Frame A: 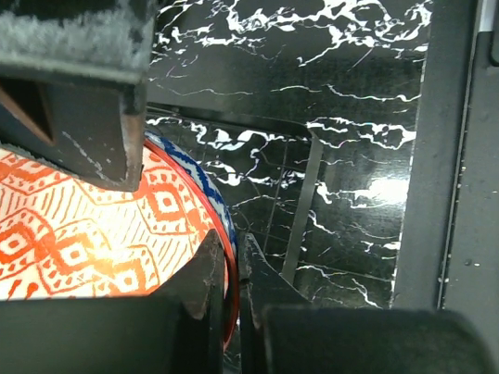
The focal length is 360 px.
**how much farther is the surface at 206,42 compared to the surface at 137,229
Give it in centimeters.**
26.9 centimetres

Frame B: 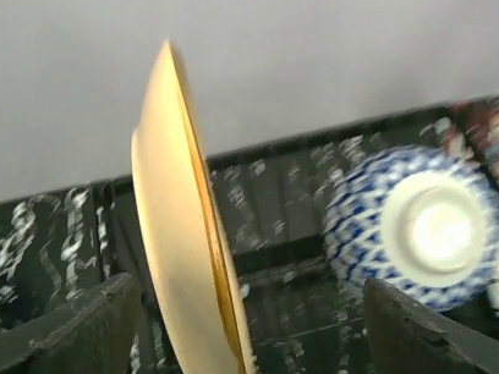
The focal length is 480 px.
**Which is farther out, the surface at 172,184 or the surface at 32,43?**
The surface at 32,43

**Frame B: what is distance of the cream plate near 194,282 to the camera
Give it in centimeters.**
15.8 centimetres

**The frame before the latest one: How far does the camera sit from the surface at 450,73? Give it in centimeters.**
33.8 centimetres

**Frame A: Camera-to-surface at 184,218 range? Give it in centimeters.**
15.1 centimetres

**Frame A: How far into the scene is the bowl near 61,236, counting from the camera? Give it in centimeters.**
16.3 centimetres

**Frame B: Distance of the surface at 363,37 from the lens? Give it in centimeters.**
54.8 centimetres

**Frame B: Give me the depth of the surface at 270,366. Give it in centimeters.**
49.5 centimetres

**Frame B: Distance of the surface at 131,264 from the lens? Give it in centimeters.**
57.6 centimetres

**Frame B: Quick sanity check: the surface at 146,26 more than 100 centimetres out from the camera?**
No

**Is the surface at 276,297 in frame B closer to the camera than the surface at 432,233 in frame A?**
No

